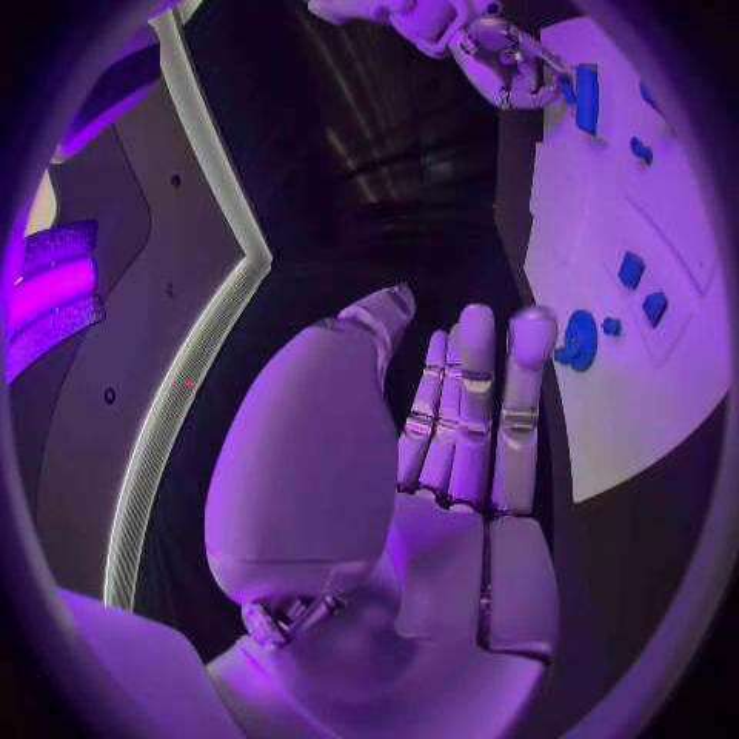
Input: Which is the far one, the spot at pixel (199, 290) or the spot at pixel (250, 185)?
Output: the spot at pixel (250, 185)
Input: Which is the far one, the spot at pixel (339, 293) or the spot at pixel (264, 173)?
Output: the spot at pixel (264, 173)
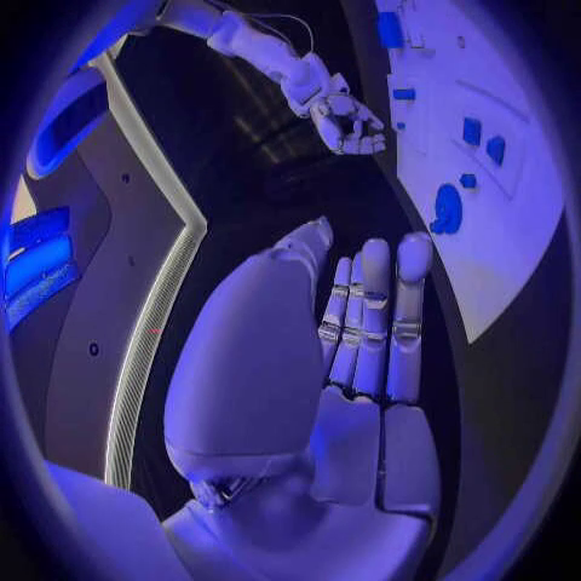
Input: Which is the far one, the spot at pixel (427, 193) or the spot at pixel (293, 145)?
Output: the spot at pixel (293, 145)
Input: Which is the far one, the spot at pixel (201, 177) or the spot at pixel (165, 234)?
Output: the spot at pixel (201, 177)
